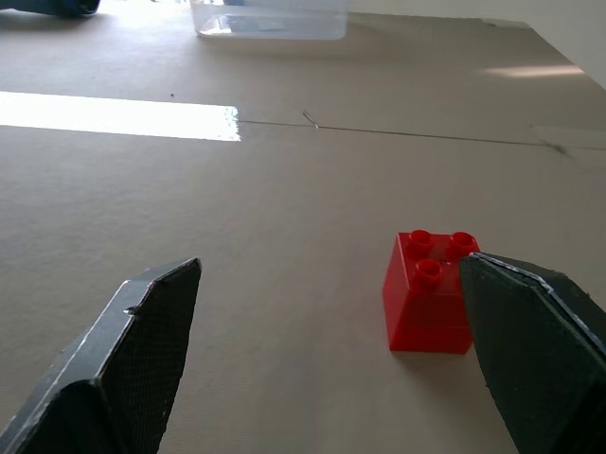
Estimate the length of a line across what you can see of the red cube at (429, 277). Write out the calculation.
Physical size ~ 4.6 cm
Edge pixels: (425, 352), (433, 232)
Size in the image = sqrt((433 - 425)**2 + (352 - 232)**2) = 120 px
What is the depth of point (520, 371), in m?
0.07
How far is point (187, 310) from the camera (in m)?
0.09
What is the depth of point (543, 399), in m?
0.07
